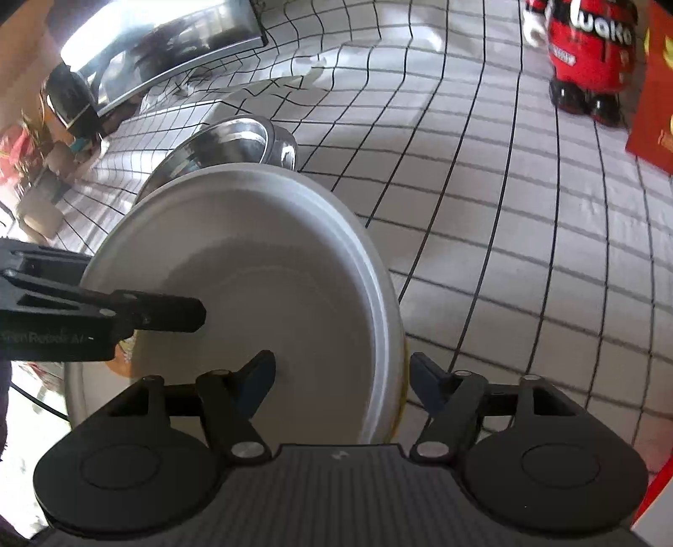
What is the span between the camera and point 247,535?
0.113 feet

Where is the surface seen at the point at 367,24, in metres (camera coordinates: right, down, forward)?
(0.036, -0.350, 0.315)

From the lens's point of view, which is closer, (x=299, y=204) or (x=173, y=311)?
(x=299, y=204)

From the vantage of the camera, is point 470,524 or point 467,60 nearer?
point 470,524

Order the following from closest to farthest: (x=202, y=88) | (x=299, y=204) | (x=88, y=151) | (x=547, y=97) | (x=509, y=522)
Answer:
(x=509, y=522)
(x=299, y=204)
(x=547, y=97)
(x=202, y=88)
(x=88, y=151)

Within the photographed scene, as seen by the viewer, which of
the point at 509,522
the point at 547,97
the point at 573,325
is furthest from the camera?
the point at 547,97

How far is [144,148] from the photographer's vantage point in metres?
0.413

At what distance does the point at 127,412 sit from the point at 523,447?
96mm

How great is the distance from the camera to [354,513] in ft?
0.131

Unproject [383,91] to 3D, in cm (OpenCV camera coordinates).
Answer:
(5.3, -23.7, 33.2)

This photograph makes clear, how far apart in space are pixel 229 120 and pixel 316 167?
108 mm

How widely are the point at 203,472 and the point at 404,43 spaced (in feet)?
1.422

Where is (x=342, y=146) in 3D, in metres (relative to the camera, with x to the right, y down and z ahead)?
(0.002, -0.141, 0.301)

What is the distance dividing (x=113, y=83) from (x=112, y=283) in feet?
2.527

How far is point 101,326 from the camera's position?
8.7 cm

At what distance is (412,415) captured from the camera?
17.3 centimetres

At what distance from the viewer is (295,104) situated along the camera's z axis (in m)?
0.364

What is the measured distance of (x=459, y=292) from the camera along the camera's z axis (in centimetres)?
19.9

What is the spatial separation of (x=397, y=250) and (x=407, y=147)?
4.58 inches

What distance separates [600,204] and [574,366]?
142 millimetres

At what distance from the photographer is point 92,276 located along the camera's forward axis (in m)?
0.116

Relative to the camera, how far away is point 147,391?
7.3 cm

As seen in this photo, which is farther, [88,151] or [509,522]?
[88,151]
